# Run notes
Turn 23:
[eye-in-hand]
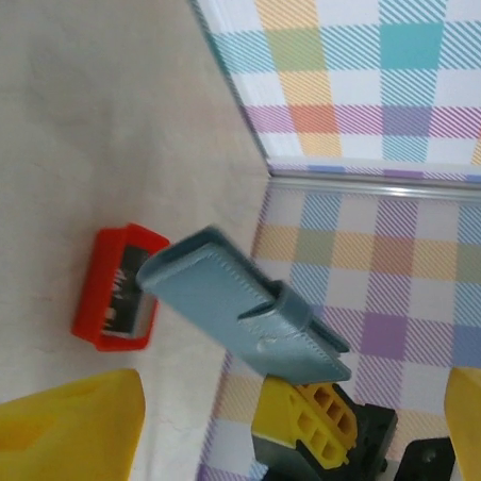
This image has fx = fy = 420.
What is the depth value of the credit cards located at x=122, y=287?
44.4 cm
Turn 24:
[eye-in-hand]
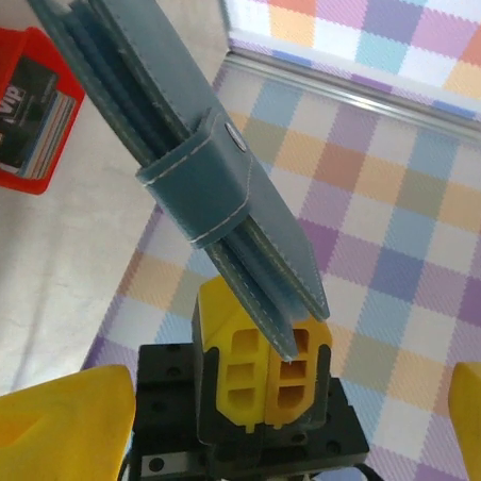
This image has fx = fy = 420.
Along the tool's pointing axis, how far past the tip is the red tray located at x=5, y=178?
27.8 cm
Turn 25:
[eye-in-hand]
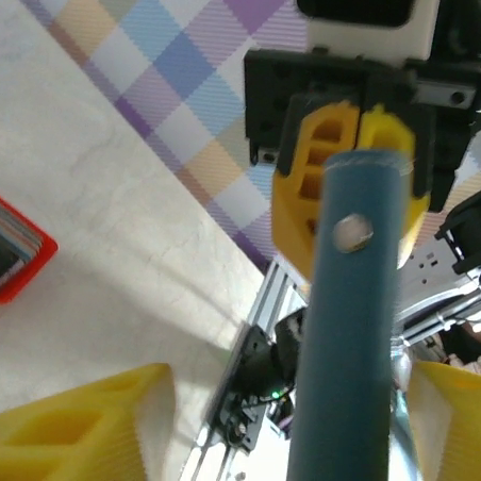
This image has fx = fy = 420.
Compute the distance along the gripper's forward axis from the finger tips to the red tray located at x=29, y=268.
26.8 cm
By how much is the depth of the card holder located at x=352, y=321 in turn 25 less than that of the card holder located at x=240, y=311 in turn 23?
10.4 cm
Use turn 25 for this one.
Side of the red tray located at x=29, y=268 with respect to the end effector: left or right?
Left
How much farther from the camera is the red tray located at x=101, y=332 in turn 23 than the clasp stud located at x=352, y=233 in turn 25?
34.9 cm
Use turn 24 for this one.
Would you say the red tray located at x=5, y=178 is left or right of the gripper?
Left
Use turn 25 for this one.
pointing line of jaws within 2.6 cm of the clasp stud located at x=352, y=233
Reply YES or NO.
NO
